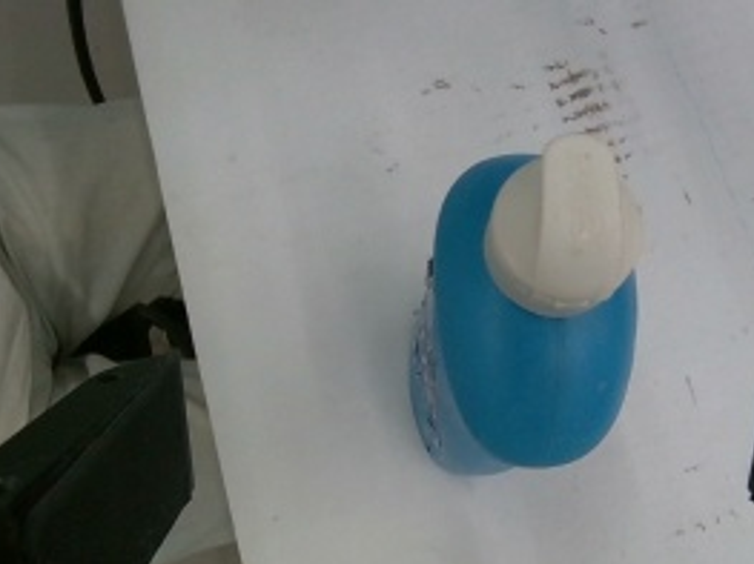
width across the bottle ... 51 mm
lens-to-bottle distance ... 145 mm
